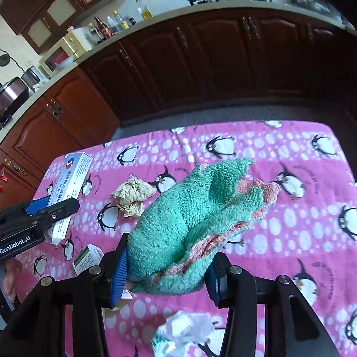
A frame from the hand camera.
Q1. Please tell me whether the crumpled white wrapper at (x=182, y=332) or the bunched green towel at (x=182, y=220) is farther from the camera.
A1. The more distant is the crumpled white wrapper.

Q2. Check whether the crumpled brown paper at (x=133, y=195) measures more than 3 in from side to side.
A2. No.

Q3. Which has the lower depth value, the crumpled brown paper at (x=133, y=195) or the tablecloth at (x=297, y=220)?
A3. It looks like the tablecloth is nearer.

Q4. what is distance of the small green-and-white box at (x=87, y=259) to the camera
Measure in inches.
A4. Estimated at 8.7 in.

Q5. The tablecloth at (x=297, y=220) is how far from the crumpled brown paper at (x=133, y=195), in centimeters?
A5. ~22.7 cm

